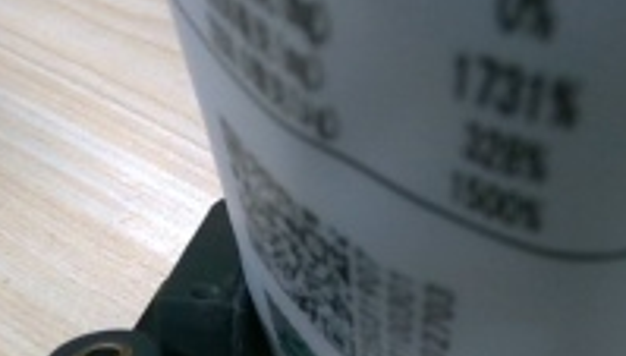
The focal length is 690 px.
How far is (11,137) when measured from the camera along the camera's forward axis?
7.94 inches

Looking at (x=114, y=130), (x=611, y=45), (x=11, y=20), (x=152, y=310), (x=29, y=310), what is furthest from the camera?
(x=11, y=20)

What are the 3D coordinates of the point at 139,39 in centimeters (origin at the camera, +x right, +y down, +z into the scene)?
(-5.5, -4.5, 22.8)

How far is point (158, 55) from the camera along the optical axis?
22.3 cm

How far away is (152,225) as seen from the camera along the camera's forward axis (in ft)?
0.58

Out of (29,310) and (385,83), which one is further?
(29,310)

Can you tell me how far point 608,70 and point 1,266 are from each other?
166mm

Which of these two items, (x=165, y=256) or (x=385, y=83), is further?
(x=165, y=256)

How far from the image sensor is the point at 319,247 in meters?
0.06

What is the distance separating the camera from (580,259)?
45 mm

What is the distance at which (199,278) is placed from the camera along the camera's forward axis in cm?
7.8

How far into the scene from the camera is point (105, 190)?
186mm

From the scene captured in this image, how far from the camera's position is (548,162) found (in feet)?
0.13

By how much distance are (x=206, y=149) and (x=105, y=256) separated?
41 mm

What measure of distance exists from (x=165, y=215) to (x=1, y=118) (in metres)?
0.07

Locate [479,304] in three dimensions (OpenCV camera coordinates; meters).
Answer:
(0.013, 0.010, 0.051)
